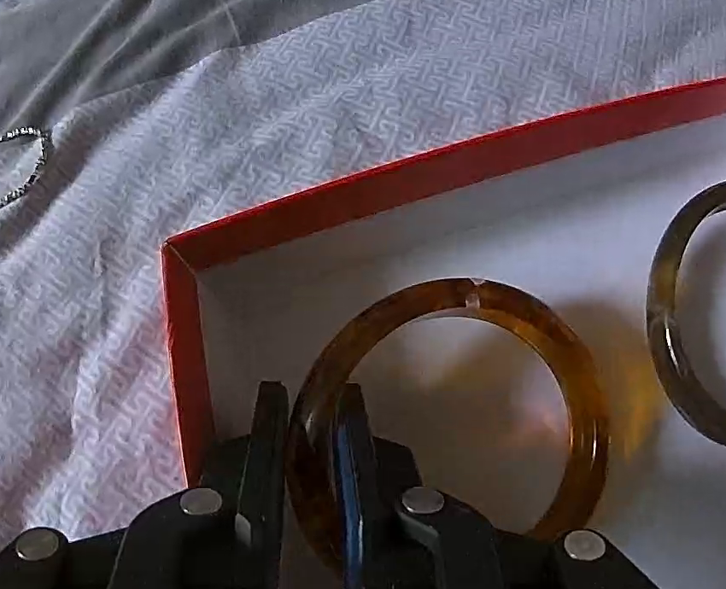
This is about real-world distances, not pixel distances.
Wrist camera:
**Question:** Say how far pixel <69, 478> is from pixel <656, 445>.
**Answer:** 16cm

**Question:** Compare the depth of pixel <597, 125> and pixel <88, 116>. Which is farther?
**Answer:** Pixel <88, 116>

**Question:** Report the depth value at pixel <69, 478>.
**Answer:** 13cm

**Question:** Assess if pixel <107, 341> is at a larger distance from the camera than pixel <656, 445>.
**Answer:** Yes

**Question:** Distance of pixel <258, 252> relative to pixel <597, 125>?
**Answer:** 10cm

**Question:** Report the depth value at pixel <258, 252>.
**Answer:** 13cm

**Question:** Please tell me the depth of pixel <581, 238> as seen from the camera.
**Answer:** 14cm

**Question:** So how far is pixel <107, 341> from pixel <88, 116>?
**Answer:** 11cm

